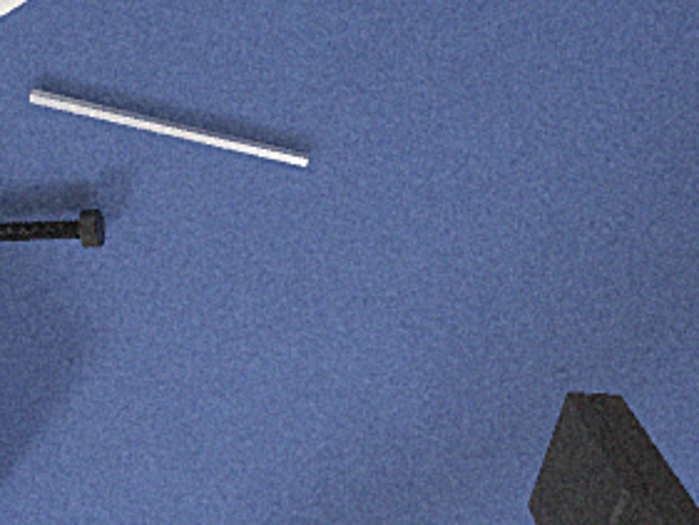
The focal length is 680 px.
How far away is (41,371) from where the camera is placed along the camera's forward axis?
22.4 cm

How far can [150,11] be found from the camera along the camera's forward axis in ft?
0.55

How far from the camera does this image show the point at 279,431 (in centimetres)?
25.1

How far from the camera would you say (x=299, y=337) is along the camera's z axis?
0.23 meters

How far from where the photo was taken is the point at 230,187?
0.20m

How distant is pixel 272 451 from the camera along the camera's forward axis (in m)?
0.26
